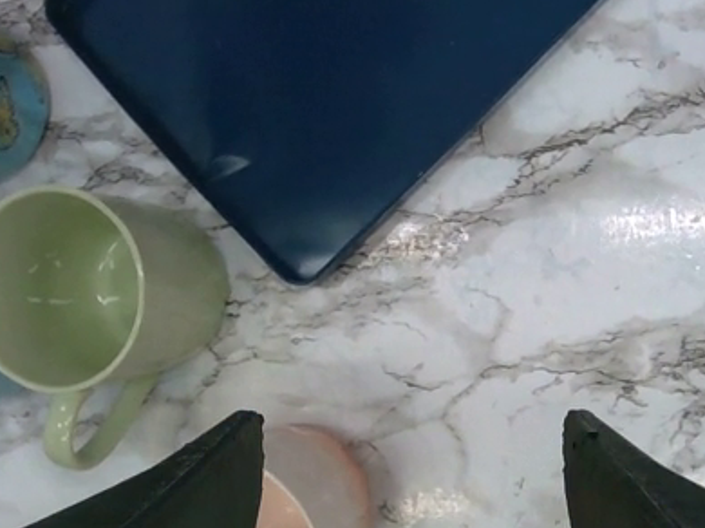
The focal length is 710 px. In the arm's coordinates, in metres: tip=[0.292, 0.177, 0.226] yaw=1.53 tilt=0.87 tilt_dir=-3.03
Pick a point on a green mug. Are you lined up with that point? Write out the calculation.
Green mug: pixel (87, 290)
Where the gripper would land if lowered vertically: (503, 367)
Offset right in the image ≈ -0.212 m
Offset up in the image ≈ 0.041 m
Image right, in the arm's axes = (cos(yaw), sin(yaw)) = (cos(1.53), sin(1.53)) = (0.041, 0.999)
Image up, in the arm's axes = (-sin(yaw), cos(yaw)) = (-0.999, 0.041)
Move = offset right * image right + offset up * image up = -0.212 * (0.041, 0.999) + 0.041 * (-0.999, 0.041) = (-0.050, -0.210) m
Goal = tip + move = (0.292, 0.177) + (-0.050, -0.210) = (0.242, -0.033) m
Length of the move = sqrt((-0.050)^2 + (-0.210)^2) = 0.216 m
Lined up (within 0.02 m)? 0.216 >= 0.02, so no
